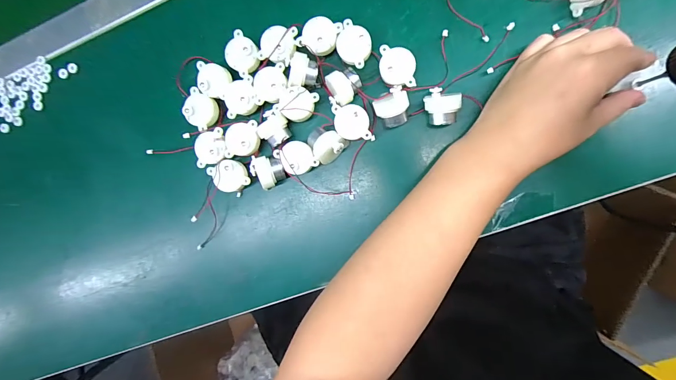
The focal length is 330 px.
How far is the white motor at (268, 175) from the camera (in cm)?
33.3
